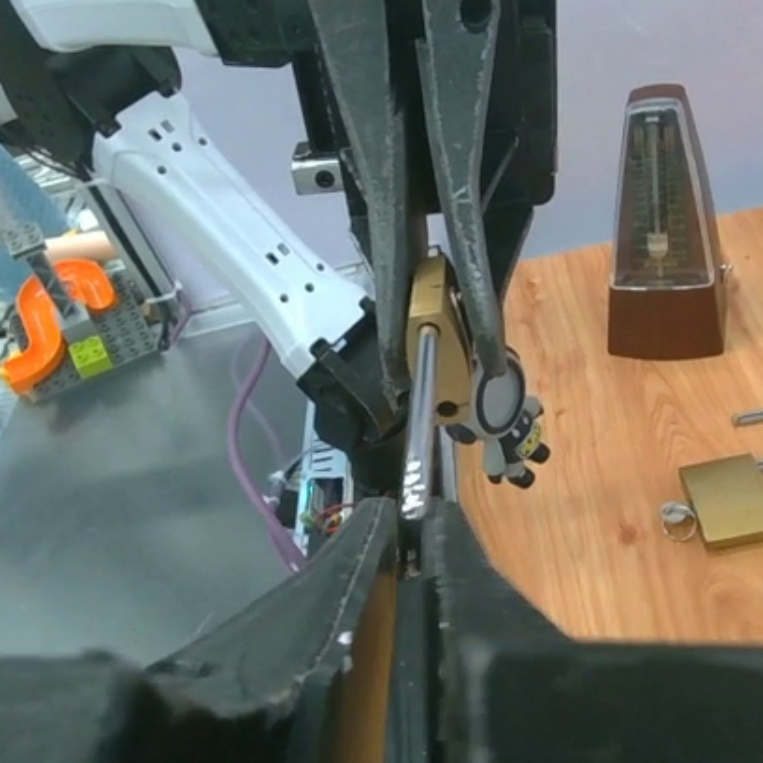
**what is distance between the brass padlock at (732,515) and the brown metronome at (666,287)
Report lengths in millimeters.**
around 190 mm

